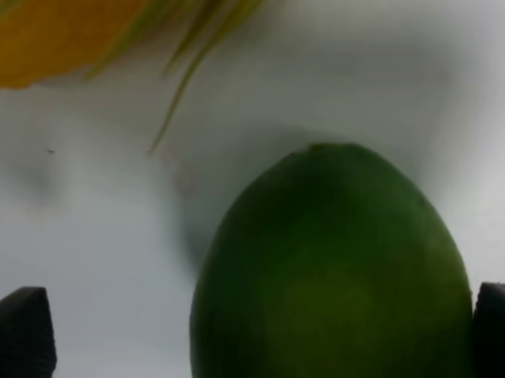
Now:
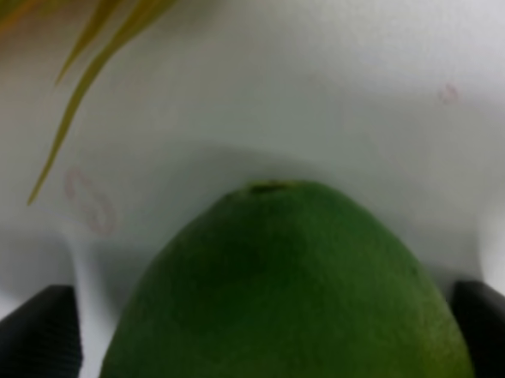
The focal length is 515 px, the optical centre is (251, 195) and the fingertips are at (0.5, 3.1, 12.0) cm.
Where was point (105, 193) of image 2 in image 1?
[190, 162]
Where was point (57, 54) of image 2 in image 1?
[162, 57]
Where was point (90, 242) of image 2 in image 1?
[176, 202]
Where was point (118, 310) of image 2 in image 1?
[198, 263]
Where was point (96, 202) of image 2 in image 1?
[182, 169]
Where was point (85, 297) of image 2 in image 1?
[171, 252]
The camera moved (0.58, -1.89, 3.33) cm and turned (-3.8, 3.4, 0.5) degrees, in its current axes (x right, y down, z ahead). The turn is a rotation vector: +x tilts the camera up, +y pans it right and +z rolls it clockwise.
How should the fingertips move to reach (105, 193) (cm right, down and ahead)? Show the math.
Match in image 1: (190, 162)
Lens distortion: small
With the camera's turn undone = (190, 162) rotated by (3.8, -3.4, -0.5) degrees = (158, 128)
Parallax in y = 128 − 193 = -65 px
Pixels from centre = 128 − 195 = -67 px
Depth = (focal length × move down − pixels from centre × move ahead) / parallax = (515 × (-1.89) − (-67) × 3.33) / (-65) = (-973.35 − (-223.11)) / (-65) = -750.24 / (-65) = 11.5 cm
Right of the camera = (x − centre x) × depth / focal length = (105 − 251) × 11.5 / 515 = -3.3 cm
Down from the camera = (y − centre y) × depth / focal length = (193 − 195) × 11.5 / 515 = 0.0 cm
From the fingertips = (right, down, depth) − fingertips = (-3.3, 0.0, 11.5) − (0.5, 3.1, 12.0) = (-3.8, -3.1, -0.5) cm
Is that point where the fingertips would close? no
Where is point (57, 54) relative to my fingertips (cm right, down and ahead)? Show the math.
Match in image 1: (162, 57)
Lens distortion: small
With the camera's turn undone = (162, 57) rotated by (3.8, -3.4, -0.5) degrees = (127, 19)
Parallax in x = 127 − 57 = 70 px
Pixels from centre = 127 − 251 = -124 px
Depth = (focal length × move right − pixels from centre × move ahead) / parallax = (515 × 0.58 − (-124) × 3.33) / 70 = (298.7 − (-412.92)) / 70 = 711.62 / 70 = 10.2 cm
Right of the camera = (x − centre x) × depth / focal length = (57 − 251) × 10.2 / 515 = -3.8 cm
Down from the camera = (y − centre y) × depth / focal length = (54 − 195) × 10.2 / 515 = -2.8 cm
From the fingertips = (right, down, depth) − fingertips = (-3.8, -2.8, 10.2) − (0.5, 3.1, 12.0) = (-4.3, -5.9, -1.8) cm
Is that point where the fingertips would close? no
